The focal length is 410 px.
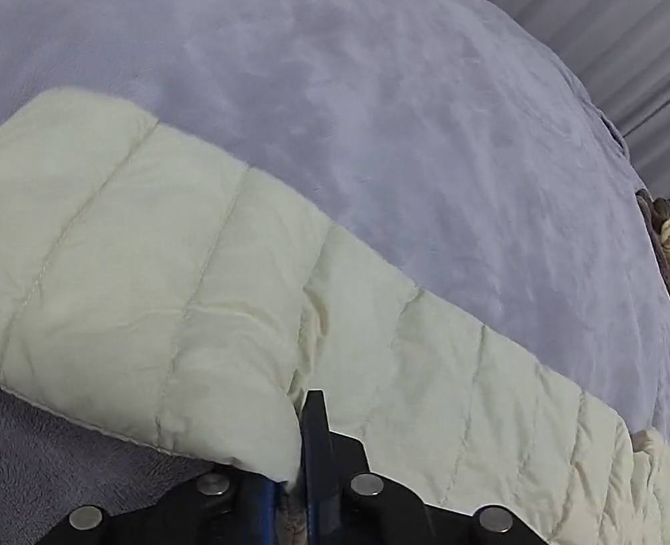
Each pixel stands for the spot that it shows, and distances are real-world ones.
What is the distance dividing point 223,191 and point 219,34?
0.465ft

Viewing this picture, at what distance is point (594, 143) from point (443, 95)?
57.0 cm

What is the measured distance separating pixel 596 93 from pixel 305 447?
169.6 centimetres

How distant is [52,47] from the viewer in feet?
0.446

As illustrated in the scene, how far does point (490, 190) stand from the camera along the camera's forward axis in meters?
0.281

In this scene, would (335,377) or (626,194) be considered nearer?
(335,377)

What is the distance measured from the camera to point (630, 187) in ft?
2.230

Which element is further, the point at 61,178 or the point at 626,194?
the point at 626,194

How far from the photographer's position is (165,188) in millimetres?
122

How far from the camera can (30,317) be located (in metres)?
0.078

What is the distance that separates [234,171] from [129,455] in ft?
0.339

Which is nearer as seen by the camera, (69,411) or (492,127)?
(69,411)

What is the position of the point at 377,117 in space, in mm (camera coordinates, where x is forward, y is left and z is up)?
(249, -28, 98)

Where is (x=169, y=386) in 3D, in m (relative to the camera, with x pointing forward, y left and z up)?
(0.088, 0.038, -0.027)

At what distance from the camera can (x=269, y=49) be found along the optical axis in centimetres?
22.9

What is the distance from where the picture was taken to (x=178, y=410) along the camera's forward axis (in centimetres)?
8.5

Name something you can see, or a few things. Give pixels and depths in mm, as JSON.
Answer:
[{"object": "cuff", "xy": [262, 429], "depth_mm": 89}, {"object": "lilac plush blanket", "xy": [356, 109], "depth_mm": 241}]

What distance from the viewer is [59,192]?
0.098 metres
